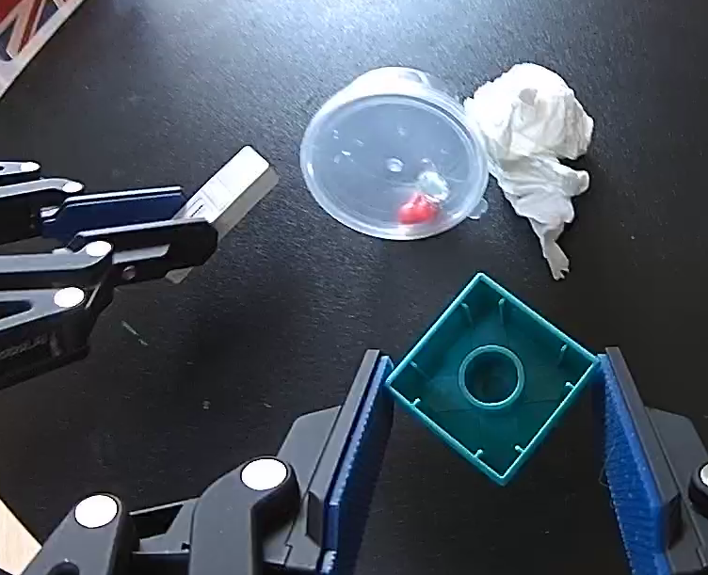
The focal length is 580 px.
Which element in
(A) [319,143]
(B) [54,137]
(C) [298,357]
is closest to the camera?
(A) [319,143]

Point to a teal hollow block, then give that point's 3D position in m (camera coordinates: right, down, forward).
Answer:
(494, 387), at (0.027, 0.020, 0.110)

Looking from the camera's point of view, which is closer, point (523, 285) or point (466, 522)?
point (466, 522)

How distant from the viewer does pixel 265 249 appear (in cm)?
22.5

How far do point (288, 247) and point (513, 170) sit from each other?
0.091 meters

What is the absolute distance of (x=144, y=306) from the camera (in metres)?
0.233

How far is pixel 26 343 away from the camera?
135 mm

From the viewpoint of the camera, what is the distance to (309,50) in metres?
0.271

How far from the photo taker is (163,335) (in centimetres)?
22.4

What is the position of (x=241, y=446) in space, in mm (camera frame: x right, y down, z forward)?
(-40, 54, 193)

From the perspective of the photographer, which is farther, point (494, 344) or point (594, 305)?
point (594, 305)

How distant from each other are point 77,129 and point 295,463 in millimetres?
296

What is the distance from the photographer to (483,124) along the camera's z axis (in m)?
0.165

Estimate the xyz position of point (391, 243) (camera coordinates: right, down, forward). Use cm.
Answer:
(1.3, -1.6, 20.7)

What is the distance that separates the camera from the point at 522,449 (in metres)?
0.103

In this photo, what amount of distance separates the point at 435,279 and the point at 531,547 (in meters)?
0.093

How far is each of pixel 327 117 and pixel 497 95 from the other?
2.13 inches

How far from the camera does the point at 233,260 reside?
228mm
